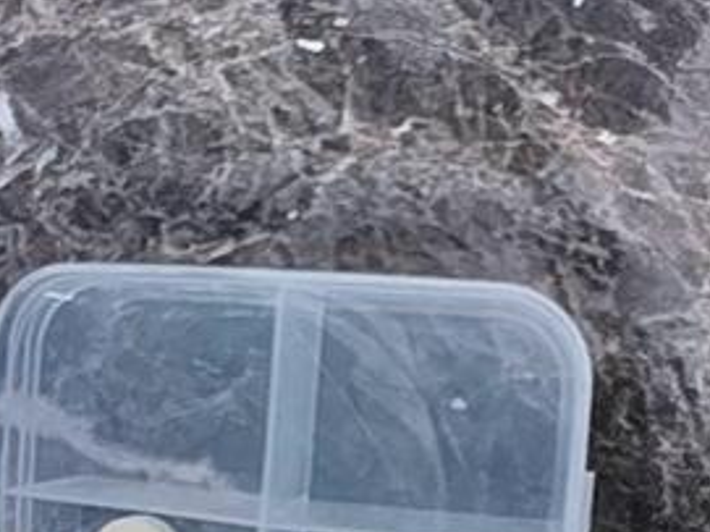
Seen from the camera, the surface at (451,391) lies at a depth of 10 centimeters.
The pill box at (433,399) lies at a distance from the surface at (174,171) of about 5 centimeters.
The real-world distance between the surface at (360,69) and the surface at (389,344) is approximately 4 centimeters.
